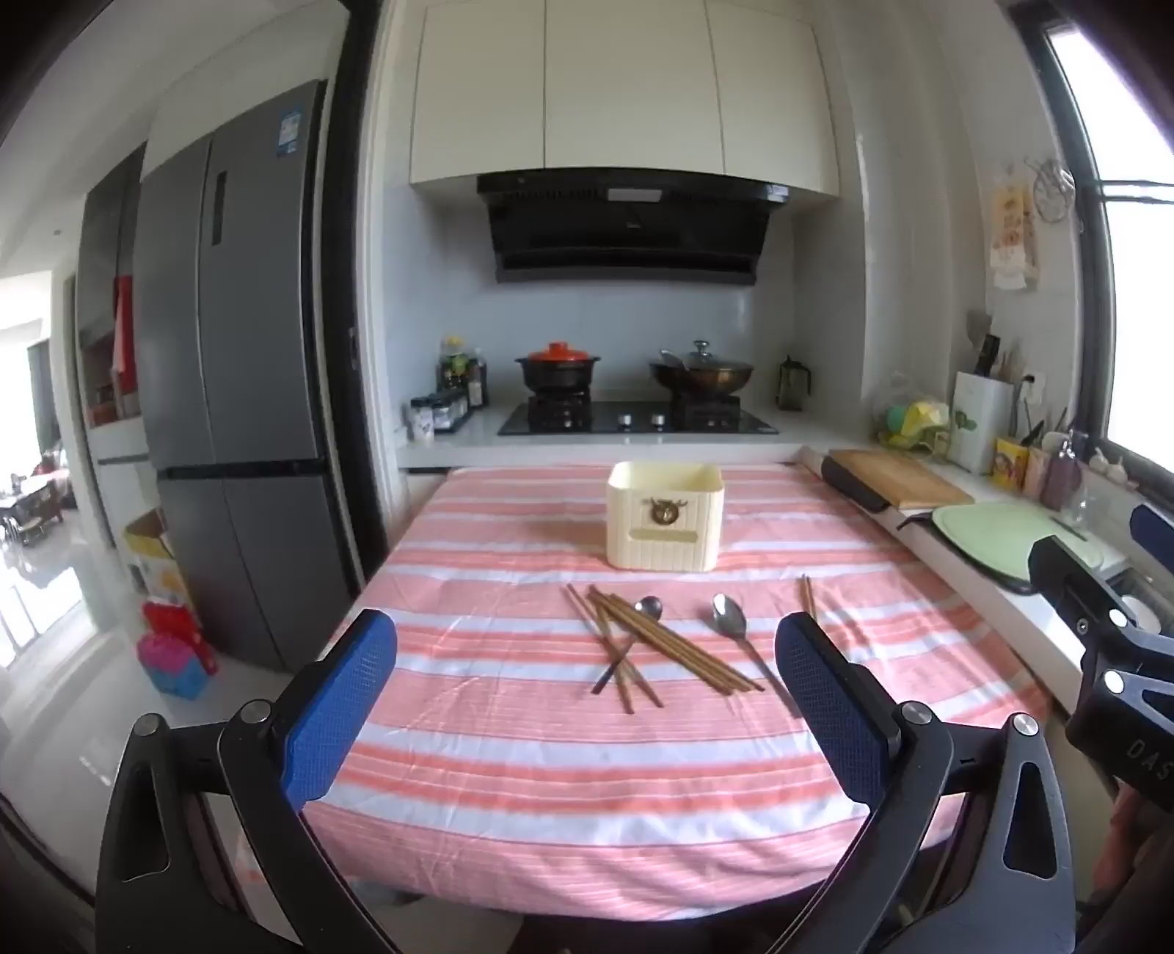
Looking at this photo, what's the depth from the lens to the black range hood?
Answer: 123cm
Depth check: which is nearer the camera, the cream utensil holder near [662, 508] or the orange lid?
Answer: the cream utensil holder
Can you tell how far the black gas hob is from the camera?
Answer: 127cm
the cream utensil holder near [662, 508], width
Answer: 16cm
